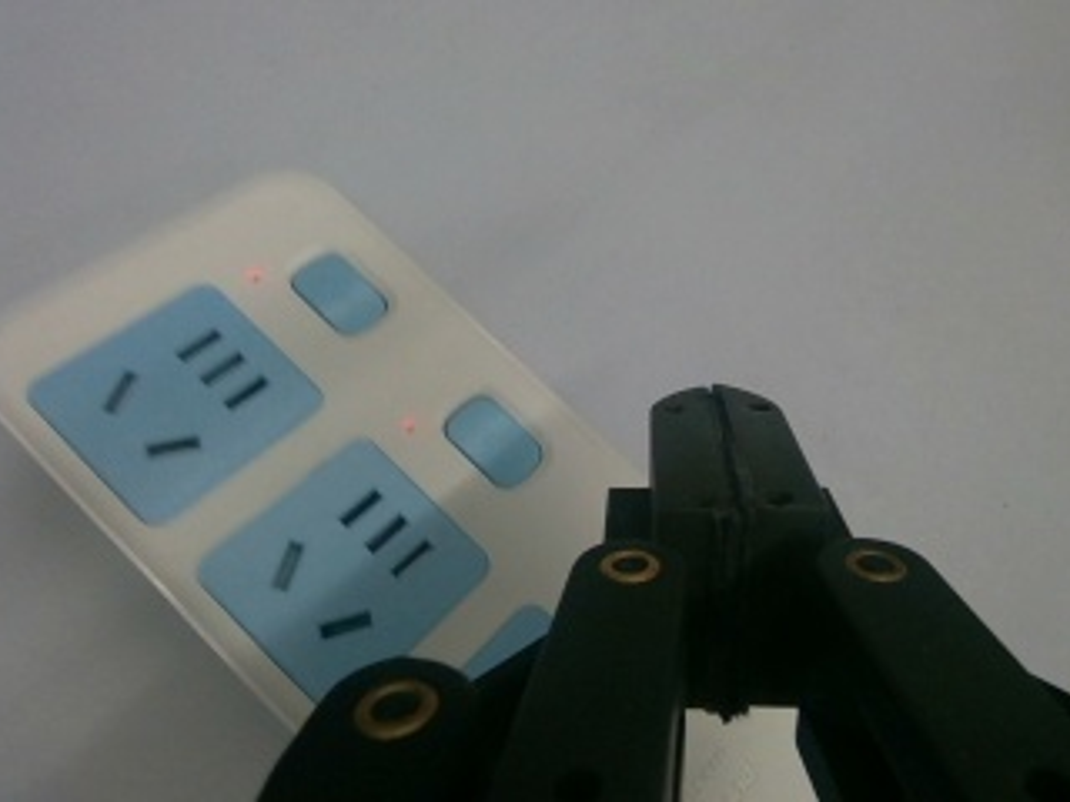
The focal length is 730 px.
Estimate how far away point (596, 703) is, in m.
0.054
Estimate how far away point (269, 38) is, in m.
0.196
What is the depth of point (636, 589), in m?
0.067
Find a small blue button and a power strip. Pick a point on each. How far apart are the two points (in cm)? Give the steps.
Small blue button: at (332, 289), depth ≈ 13.9 cm
Power strip: at (342, 479), depth ≈ 12.5 cm
Difference in the image plane ≈ 3.6 cm
Depth difference = 13.9 - 12.5 = 1.4 cm
Total distance = √(difference in the image plane² + depth difference²) = √(3.6² + 1.4²) = 3.9 cm
